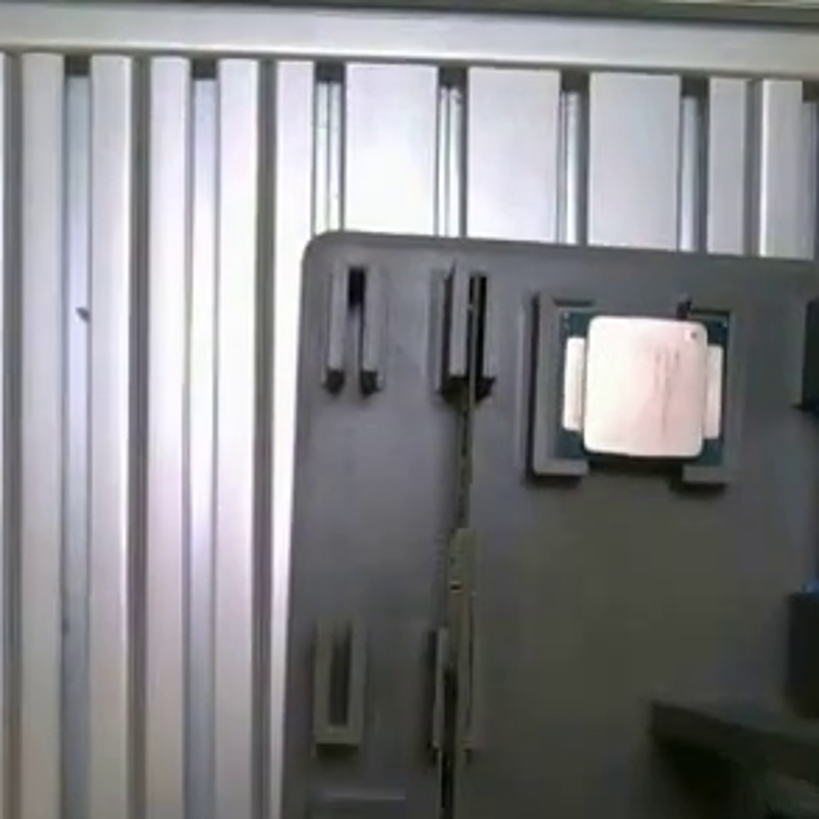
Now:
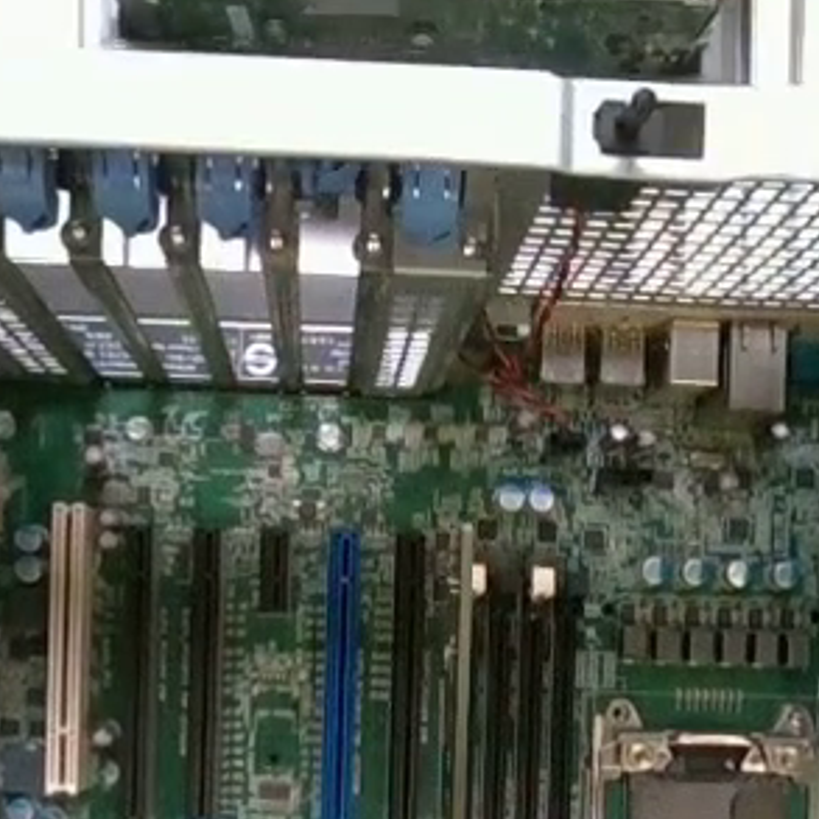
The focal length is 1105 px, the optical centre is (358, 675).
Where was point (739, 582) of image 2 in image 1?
out of view
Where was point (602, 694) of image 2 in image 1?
out of view
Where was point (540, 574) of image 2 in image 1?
out of view
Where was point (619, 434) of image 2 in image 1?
out of view
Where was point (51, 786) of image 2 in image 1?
out of view
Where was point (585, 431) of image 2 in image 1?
out of view
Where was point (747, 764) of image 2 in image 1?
out of view
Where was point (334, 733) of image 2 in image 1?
out of view
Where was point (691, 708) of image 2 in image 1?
out of view
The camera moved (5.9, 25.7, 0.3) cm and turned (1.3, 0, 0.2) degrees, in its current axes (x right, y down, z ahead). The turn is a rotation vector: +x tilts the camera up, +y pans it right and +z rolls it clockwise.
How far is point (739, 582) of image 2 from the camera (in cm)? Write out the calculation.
Match in image 1: out of view, so can't triangulate
Depth by eye ~ 33.6 cm
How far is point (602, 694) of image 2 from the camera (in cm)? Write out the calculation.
Match in image 1: out of view, so can't triangulate
Depth by eye ~ 34.3 cm
